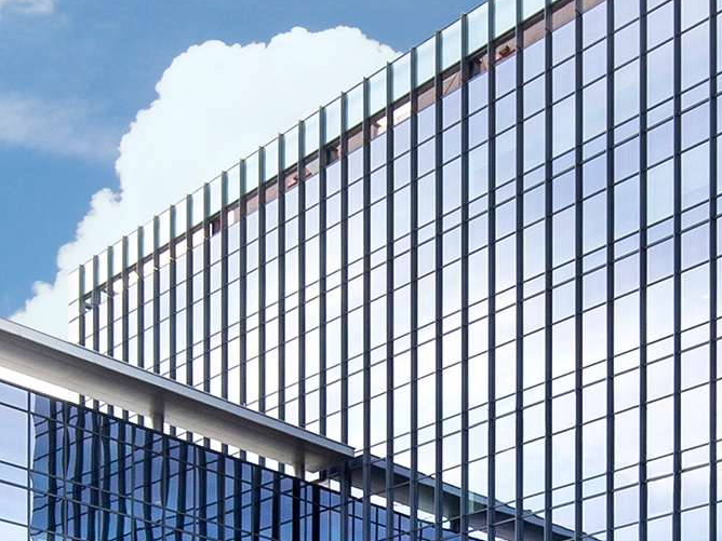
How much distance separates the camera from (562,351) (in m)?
62.4

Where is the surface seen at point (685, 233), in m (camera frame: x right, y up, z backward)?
(9.85, 1.13, -58.22)

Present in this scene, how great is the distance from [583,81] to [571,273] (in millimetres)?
6361

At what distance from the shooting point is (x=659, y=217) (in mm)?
59411

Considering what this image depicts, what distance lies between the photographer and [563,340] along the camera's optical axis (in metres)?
62.4

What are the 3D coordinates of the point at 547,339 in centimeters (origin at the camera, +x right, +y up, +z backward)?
(611, -226, -6314)

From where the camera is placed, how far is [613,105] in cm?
6188

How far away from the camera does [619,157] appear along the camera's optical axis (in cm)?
6133

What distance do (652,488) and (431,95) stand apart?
19880 millimetres

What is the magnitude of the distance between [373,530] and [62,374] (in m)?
12.7

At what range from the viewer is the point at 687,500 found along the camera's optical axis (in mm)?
56220

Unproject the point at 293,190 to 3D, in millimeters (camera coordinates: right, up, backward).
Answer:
(-2687, 3253, -80107)

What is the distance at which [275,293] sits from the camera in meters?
80.7

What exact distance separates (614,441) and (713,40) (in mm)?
12670

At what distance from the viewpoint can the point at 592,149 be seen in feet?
205

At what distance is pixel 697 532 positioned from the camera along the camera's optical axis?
182 ft
